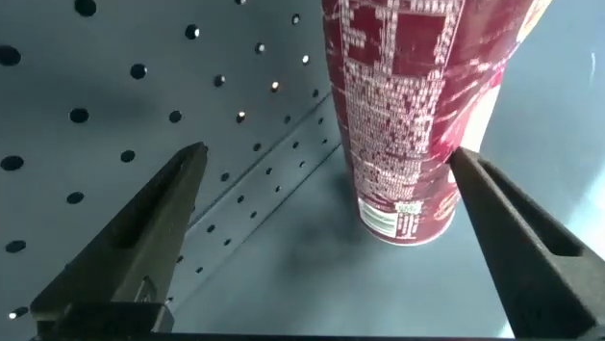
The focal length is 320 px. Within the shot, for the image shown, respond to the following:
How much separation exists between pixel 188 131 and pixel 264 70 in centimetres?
4.7

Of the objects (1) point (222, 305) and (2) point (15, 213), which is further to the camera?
(1) point (222, 305)

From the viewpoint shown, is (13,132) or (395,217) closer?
(13,132)

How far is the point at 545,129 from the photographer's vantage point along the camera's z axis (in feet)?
0.781

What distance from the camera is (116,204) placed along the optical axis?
5.29 inches

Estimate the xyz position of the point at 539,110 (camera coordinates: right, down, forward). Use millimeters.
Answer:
(189, -48, 249)

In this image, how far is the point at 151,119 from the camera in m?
0.126

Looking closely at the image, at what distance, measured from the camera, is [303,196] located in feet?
0.746

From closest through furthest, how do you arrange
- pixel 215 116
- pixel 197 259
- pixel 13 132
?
1. pixel 13 132
2. pixel 215 116
3. pixel 197 259

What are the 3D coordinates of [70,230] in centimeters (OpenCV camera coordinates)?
(-9.4, 2.4, 12.5)

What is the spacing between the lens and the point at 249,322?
189 mm

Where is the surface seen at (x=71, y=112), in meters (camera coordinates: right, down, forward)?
(-0.077, -0.019, 0.104)

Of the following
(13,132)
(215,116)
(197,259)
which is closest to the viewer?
(13,132)

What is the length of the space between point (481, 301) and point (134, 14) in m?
0.211

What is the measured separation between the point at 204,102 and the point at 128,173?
44mm

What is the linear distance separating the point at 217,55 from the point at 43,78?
0.060 meters

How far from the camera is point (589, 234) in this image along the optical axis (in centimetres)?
18.9

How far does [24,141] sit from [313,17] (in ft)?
0.425

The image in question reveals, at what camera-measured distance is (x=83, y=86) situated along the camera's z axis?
103 millimetres

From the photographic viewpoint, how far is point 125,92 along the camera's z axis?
0.113 meters

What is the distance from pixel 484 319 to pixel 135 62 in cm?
20.6

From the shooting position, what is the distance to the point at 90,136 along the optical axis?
11.3 centimetres

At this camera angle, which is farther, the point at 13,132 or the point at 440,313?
the point at 440,313
